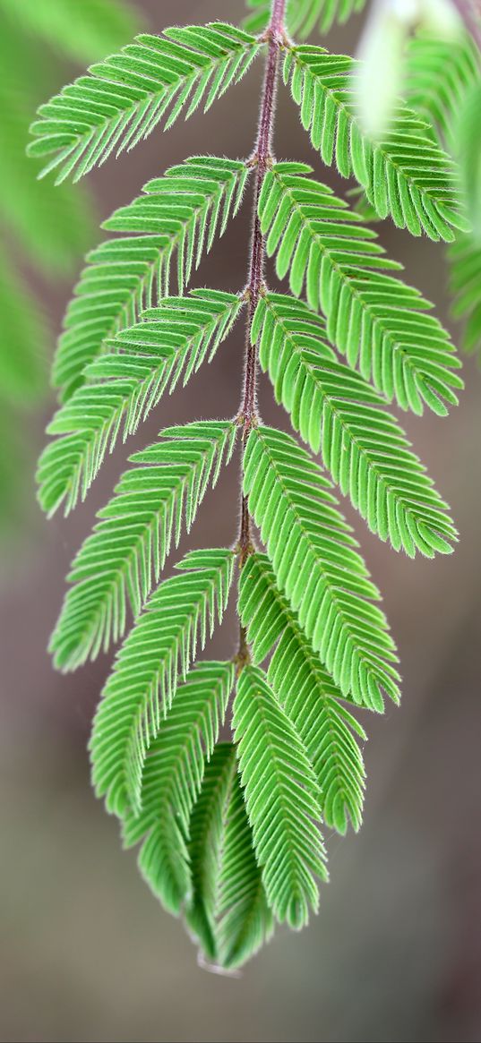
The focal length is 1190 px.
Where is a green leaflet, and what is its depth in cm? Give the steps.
Location: (320, 567)
Edges: (259, 427), (382, 706)
Span in the image = sqrt((382 - 259)^2 + (706 - 427)^2) = 305 px
Physical span ≈ 3.0 cm
Depth = focal length * physical span / span in the image = 1190 * 3.0 / 305 = 11.7 cm
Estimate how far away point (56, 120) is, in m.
0.116
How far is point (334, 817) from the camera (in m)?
0.120
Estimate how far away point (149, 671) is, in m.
0.122
